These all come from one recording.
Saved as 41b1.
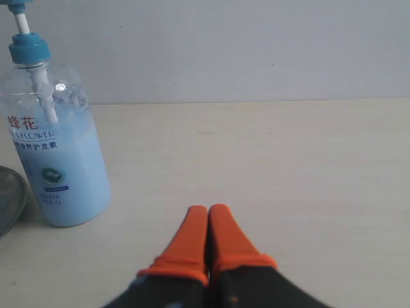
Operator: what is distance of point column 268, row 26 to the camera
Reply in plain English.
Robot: Roughly 24.1 inches from the viewpoint.
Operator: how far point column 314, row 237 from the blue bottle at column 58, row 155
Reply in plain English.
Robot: It's about 11.7 inches.
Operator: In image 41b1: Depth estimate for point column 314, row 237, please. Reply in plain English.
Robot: Maybe 14.2 inches.
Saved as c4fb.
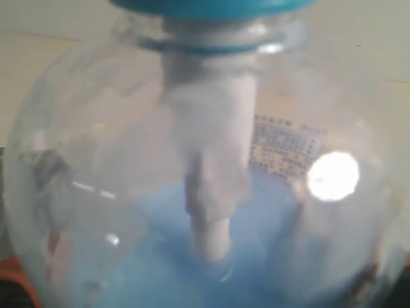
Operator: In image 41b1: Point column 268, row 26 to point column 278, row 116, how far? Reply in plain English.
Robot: Looks like 6.9 inches.
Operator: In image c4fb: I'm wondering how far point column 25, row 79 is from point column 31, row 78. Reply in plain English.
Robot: About 0.3 inches.
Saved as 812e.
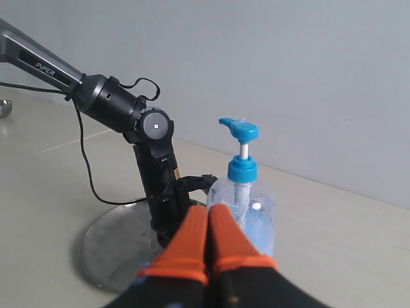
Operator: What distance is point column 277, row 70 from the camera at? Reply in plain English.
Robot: About 29.0 inches from the camera.
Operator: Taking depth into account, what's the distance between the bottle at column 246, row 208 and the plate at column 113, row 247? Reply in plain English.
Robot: I get 11.7 inches.
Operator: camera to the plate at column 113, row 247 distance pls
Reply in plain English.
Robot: About 22.0 inches.
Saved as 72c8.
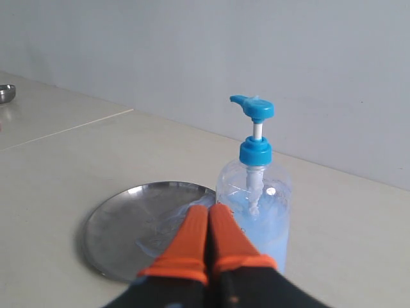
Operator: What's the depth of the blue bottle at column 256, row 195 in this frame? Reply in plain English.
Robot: That's 13.7 inches.
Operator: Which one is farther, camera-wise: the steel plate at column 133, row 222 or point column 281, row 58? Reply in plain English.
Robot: Point column 281, row 58.
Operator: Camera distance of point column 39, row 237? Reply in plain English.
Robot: That's 21.0 inches.
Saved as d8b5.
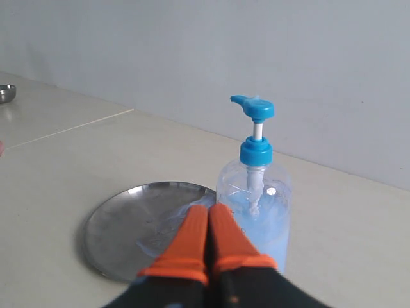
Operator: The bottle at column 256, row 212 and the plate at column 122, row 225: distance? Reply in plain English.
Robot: Approximately 11.7 inches.
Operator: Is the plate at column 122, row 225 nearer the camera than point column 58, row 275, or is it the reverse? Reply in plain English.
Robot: Point column 58, row 275 sits closer.
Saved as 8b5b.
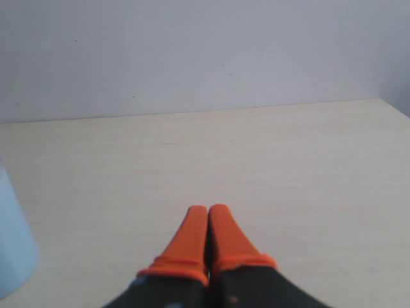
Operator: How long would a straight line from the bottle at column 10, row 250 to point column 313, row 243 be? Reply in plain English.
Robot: Roughly 12.6 inches in a straight line.
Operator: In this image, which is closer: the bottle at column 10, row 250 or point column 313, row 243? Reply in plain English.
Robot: The bottle at column 10, row 250 is closer.
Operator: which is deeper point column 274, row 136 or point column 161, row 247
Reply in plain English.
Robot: My answer is point column 274, row 136.
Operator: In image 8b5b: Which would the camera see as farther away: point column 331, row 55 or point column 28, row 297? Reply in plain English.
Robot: That would be point column 331, row 55.
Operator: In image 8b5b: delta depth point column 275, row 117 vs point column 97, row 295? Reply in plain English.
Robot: That's about 13.5 inches.
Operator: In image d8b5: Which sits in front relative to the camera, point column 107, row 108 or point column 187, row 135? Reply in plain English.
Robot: Point column 187, row 135 is the nearer one.
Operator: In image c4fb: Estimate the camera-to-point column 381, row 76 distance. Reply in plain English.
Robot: Somewhere near 17.2 inches.
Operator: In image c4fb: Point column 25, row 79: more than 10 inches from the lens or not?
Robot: Yep.
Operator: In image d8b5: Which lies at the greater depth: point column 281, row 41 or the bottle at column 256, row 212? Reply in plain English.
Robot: The more distant is point column 281, row 41.
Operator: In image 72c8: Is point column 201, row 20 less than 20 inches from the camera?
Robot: Nope.
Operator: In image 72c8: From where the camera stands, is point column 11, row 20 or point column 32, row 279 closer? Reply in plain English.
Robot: Point column 32, row 279 is closest.
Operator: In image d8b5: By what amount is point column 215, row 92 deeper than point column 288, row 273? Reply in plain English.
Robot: by 16.0 inches
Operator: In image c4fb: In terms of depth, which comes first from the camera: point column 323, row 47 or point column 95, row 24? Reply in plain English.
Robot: It's point column 323, row 47.
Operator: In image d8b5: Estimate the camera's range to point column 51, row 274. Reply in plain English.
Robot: Its depth is about 18.2 inches.
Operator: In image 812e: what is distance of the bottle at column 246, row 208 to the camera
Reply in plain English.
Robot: 15.0 inches, roughly.
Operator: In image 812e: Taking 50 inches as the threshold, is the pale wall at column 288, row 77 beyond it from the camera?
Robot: Nope.
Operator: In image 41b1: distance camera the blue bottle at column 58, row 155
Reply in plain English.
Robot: Depth: 13.4 inches.
